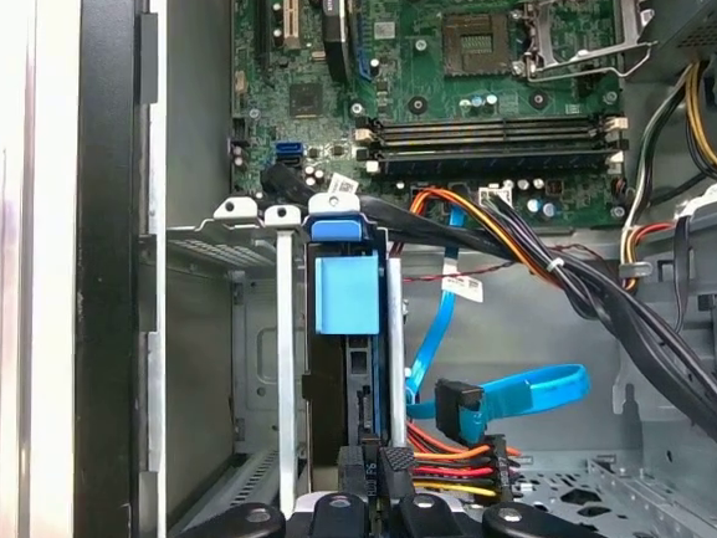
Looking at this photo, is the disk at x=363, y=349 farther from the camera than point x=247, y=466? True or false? False.
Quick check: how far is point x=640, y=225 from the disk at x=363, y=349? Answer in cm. 23.0 centimetres.
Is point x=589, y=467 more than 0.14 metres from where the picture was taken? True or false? True.
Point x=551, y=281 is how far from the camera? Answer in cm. 25.1 centimetres.
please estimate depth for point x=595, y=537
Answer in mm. 99 millimetres.
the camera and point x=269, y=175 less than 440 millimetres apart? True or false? True.
